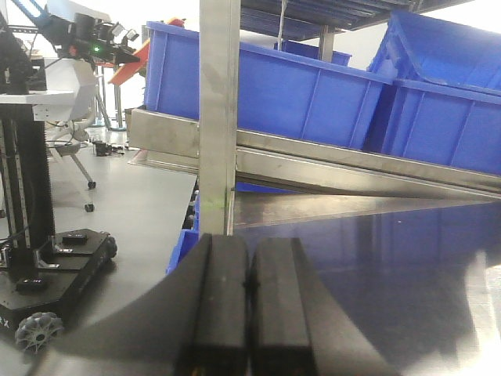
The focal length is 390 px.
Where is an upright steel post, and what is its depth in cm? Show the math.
Location: (218, 118)
Edges: (200, 116), (236, 117)
Size in pixels = sqrt((236 - 200)**2 + (117 - 116)**2) = 36 px
Actual size ~ 6.1 cm
Depth = focal length * actual size / size in pixels = 390 * 6.1 / 36 = 66.1 cm
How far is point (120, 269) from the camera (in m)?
1.840
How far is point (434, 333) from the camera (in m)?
0.322
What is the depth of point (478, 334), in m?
0.321
